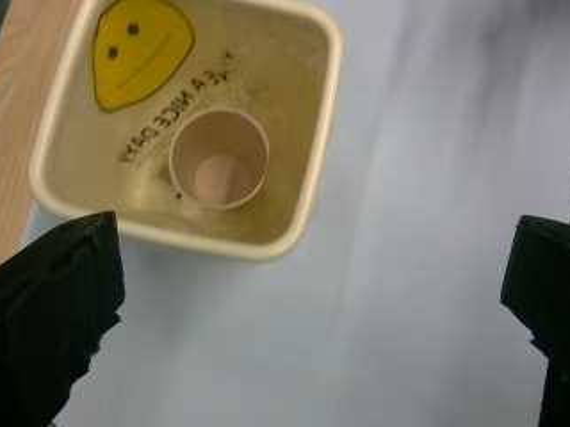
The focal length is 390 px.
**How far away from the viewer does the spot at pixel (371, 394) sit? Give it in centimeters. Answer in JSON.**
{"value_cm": 34.8}

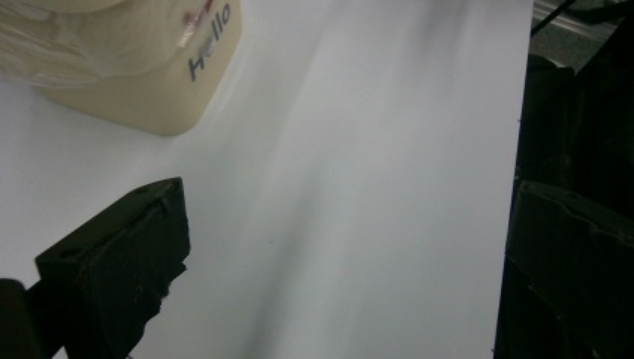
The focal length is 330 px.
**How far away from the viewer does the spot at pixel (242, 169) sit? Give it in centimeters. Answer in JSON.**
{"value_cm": 26.0}

